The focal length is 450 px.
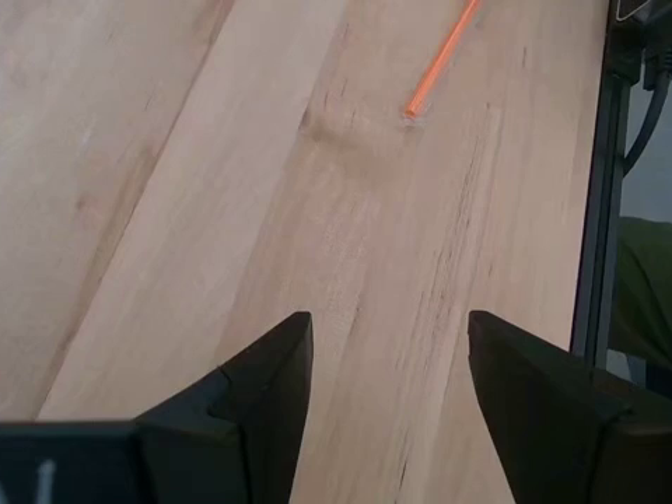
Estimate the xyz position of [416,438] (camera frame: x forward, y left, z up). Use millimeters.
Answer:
(179, -32, -75)

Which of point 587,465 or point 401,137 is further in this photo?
point 401,137

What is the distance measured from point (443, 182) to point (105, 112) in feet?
0.48

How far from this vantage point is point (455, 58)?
233 millimetres

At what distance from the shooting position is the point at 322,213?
0.19 m

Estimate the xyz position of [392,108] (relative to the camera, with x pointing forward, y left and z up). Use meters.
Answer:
(0.215, -0.027, 0.068)

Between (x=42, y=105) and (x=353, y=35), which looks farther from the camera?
(x=353, y=35)

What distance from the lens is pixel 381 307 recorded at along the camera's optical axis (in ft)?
0.62

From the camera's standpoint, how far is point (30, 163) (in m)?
0.17

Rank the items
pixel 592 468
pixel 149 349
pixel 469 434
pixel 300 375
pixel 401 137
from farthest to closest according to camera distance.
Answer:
1. pixel 401 137
2. pixel 469 434
3. pixel 149 349
4. pixel 300 375
5. pixel 592 468

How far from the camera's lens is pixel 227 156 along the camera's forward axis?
0.19 metres

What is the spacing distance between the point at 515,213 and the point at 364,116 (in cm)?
8.7

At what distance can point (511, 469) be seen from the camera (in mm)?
83

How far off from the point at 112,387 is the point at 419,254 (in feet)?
0.42

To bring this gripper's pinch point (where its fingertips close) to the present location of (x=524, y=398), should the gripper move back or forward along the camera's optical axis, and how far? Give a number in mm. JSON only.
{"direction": "back", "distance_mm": 32}

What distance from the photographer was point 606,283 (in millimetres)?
224

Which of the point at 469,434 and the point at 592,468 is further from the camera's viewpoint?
the point at 469,434

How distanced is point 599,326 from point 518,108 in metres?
0.12

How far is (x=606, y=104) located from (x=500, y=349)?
23.5 centimetres

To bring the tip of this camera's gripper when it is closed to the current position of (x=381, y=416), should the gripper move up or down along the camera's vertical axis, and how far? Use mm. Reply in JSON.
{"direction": "down", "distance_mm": 45}

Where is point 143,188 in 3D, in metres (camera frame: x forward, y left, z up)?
(0.175, 0.073, 0.024)

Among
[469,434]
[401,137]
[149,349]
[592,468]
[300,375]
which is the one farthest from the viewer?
[401,137]

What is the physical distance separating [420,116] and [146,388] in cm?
16.6

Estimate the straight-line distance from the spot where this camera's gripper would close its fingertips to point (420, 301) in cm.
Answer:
8.8

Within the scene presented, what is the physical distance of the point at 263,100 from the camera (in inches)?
7.80

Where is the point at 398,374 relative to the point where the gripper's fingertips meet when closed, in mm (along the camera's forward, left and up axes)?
(75, -11, -30)

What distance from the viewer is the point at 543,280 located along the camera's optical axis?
0.21m
